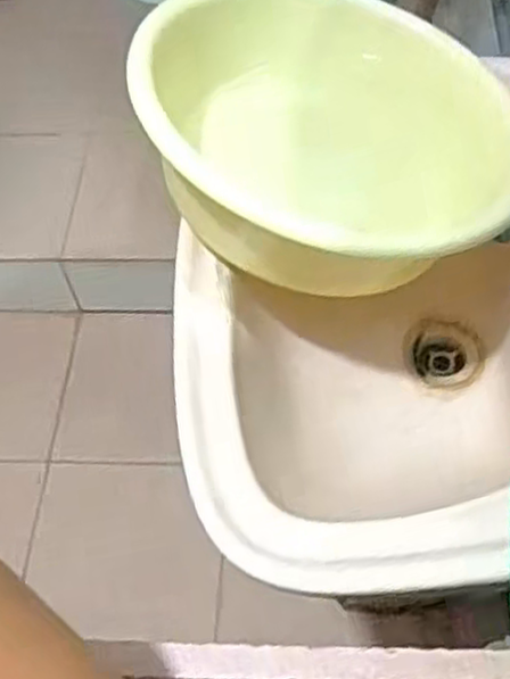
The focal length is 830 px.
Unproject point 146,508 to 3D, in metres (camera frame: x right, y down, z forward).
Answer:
(-0.149, 0.232, 1.175)

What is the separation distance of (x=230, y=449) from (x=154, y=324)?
99.0 centimetres

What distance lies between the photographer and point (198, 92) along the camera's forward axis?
72.0cm

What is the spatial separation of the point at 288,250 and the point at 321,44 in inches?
8.82

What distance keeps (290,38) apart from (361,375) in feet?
0.97

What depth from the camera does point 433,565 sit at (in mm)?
507

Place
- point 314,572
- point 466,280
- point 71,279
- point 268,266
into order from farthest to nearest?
point 71,279 > point 466,280 > point 268,266 > point 314,572

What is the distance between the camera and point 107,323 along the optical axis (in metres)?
1.56

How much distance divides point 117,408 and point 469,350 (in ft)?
3.06

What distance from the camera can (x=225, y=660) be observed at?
483 mm

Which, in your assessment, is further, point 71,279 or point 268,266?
point 71,279

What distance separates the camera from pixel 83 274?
1.48 m

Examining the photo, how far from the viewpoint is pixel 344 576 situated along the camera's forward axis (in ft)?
1.69

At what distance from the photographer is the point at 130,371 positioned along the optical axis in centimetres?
156.0

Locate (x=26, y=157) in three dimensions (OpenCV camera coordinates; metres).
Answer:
(-0.437, -0.353, 1.603)

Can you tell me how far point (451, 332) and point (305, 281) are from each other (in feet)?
0.70

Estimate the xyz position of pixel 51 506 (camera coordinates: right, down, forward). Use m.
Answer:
(-0.278, 0.227, 1.175)

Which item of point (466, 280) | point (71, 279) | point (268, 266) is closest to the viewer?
point (268, 266)

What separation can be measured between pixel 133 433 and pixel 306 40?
1.00 metres

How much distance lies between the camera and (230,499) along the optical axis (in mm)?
552

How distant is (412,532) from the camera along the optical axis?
1.728ft

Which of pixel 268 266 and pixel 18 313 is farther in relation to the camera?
pixel 18 313
